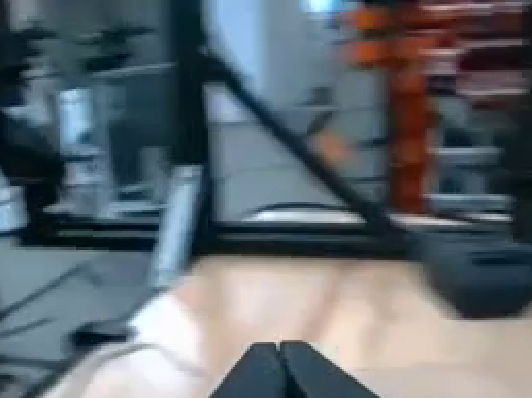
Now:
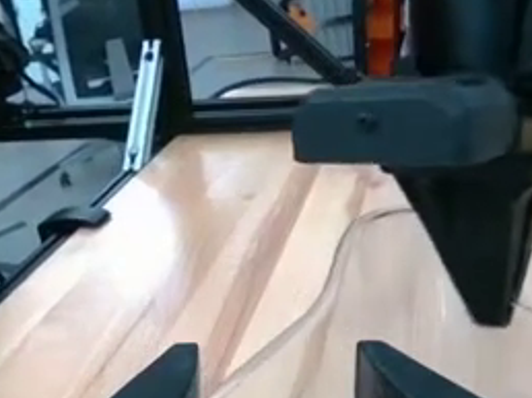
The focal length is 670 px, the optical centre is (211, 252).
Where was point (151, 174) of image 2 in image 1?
[179, 292]
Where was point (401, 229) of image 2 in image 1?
[416, 366]
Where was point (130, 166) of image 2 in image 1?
[160, 283]
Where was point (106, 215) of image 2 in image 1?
[133, 331]
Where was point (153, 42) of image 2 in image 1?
[192, 167]
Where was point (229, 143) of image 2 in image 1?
[255, 265]
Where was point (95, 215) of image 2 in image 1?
[123, 330]
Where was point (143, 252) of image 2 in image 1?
[168, 368]
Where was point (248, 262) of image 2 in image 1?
hidden
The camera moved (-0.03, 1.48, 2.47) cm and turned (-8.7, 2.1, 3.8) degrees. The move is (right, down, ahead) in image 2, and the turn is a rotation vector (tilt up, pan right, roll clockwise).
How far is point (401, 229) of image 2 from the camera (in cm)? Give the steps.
In image 1: (416, 366)
Lens distortion: small
With the camera's turn undone = (416, 366) rotated by (8.7, -2.1, -3.8) degrees = (391, 250)
Parallax in y = 250 − 229 = 21 px
Pixels from centre = 250 − 252 = -2 px
Depth = (focal length × move down − pixels from centre × move ahead) ÷ parallax = (670 × 1.48 − (-2) × 2.47) ÷ 21 = (991.6 − (-4.94)) ÷ 21 = 996.54 ÷ 21 = 47.5 cm
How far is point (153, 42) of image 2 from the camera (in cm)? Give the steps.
In image 1: (192, 167)
Lens distortion: small
With the camera's turn undone = (192, 167) rotated by (8.7, -2.1, -3.8) degrees = (157, 63)
Parallax in y = 63 − 42 = 21 px
Pixels from centre = 63 − 252 = -189 px
Depth = (focal length × move down − pixels from centre × move ahead) ÷ parallax = (670 × 1.48 − (-189) × 2.47) ÷ 21 = (991.6 − (-466.83)) ÷ 21 = 1458.43 ÷ 21 = 69.4 cm
